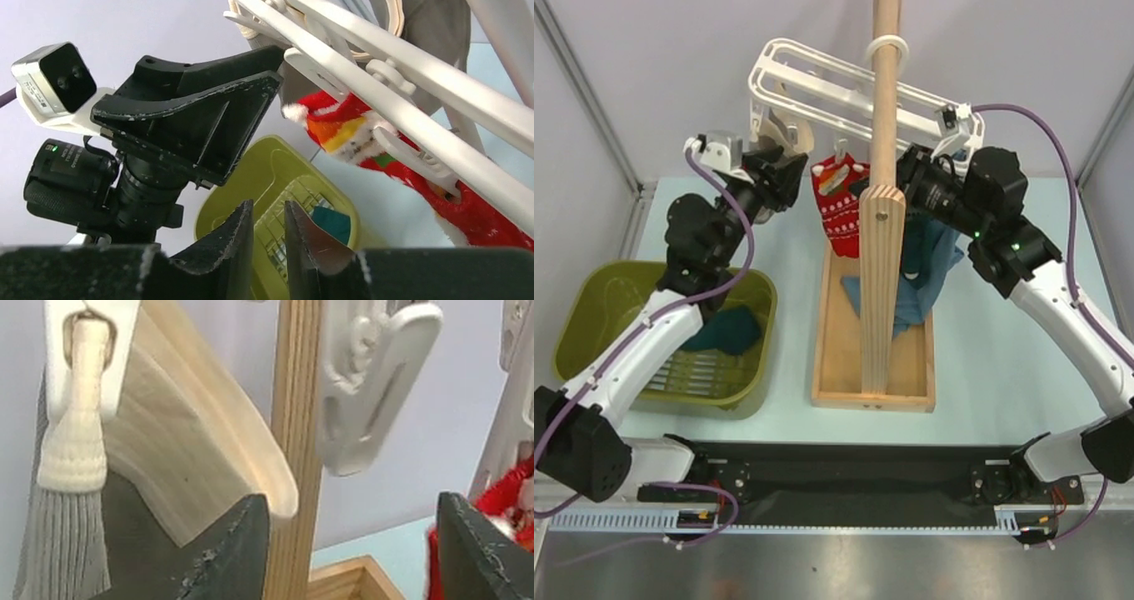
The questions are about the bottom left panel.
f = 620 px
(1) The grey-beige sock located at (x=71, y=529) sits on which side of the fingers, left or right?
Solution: left
